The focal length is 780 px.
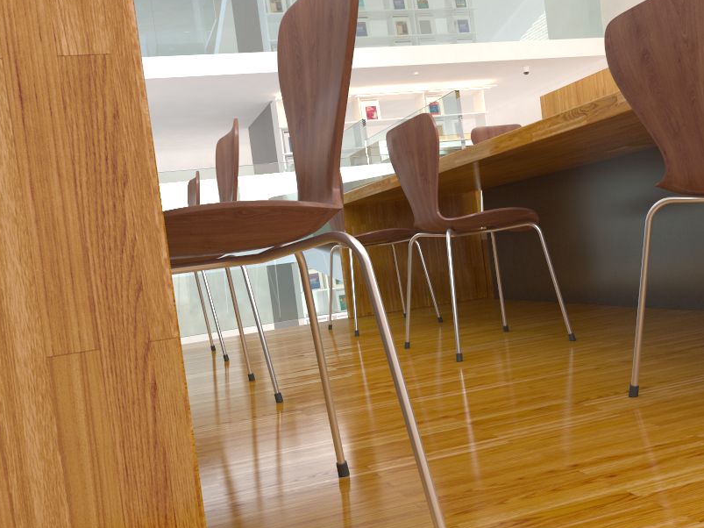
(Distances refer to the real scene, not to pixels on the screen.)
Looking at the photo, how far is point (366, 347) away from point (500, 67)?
7.69 metres

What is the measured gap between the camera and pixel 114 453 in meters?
0.38

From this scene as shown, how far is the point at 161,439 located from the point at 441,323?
278 cm

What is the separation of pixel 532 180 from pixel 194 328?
5.52ft

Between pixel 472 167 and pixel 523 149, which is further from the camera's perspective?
pixel 472 167

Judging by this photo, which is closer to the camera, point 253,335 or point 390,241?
point 390,241

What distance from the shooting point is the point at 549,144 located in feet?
6.88

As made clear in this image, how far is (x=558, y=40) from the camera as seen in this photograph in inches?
374

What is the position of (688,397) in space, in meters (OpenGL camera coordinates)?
(0.61, -0.24, -1.39)

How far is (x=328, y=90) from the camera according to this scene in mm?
913

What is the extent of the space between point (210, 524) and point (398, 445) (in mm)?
387

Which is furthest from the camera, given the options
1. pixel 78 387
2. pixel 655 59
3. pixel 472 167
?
pixel 472 167

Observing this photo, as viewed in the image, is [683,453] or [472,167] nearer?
[683,453]

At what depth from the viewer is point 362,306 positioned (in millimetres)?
3867

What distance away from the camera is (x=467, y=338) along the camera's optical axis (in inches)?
101

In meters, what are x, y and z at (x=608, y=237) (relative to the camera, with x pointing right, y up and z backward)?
(0.98, 0.10, -2.95)

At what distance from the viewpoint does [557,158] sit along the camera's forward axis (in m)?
2.59

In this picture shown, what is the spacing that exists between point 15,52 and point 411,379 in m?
1.65

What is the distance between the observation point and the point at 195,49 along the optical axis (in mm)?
8360

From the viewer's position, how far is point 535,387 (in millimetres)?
1655

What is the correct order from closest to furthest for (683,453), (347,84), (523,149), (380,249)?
(347,84), (683,453), (523,149), (380,249)

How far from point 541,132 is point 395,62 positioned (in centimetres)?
720

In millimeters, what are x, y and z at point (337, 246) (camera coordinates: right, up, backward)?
(-60, 73, -3360)
